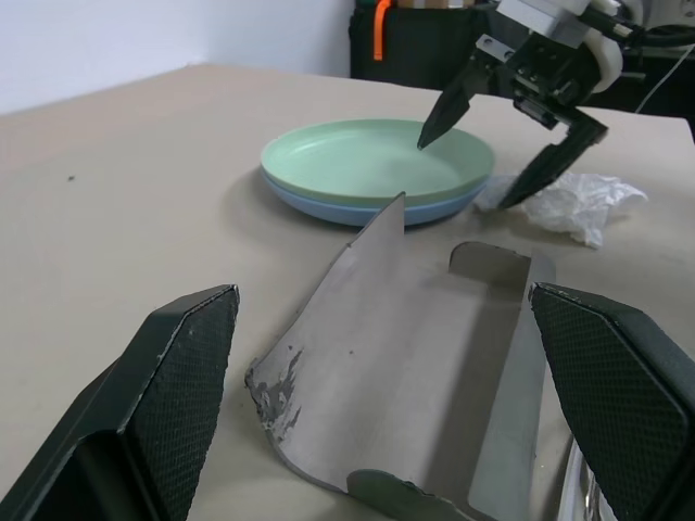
The straight-line distance between the blue plate seen at [327, 206] and the point at [433, 393] is 13.7 cm.
Between the point at [351, 504] and the point at [477, 188], the one that comes first in depth is the point at [351, 504].
By my estimate, the blue plate seen at [327, 206] is 26.4 cm from the camera.
The estimated depth of the point at [578, 192] from the camera is 26.2 cm.
